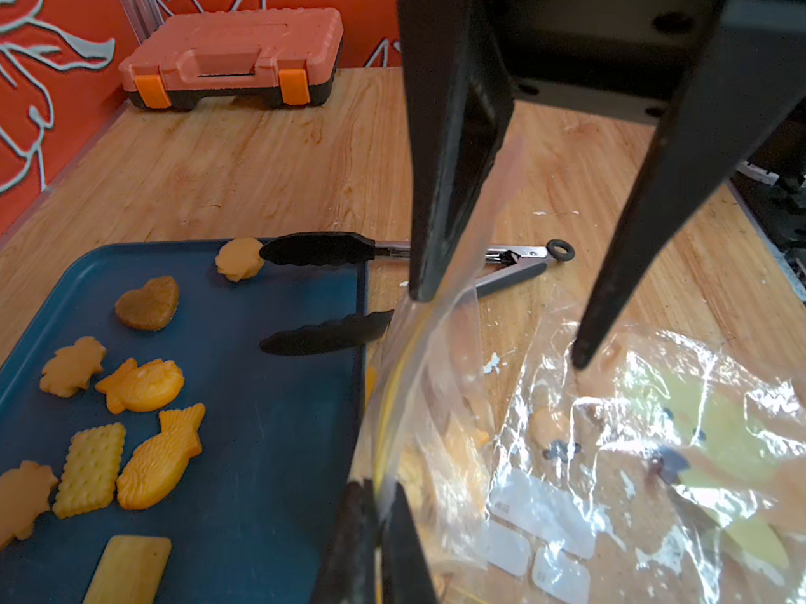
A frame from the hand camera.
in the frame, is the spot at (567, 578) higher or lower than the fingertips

lower

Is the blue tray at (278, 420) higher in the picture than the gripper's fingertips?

yes

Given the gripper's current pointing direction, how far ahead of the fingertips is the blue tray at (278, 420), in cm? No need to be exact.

15cm

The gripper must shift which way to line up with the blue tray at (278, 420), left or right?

left

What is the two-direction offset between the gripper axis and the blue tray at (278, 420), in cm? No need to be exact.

left by 7cm and down by 13cm

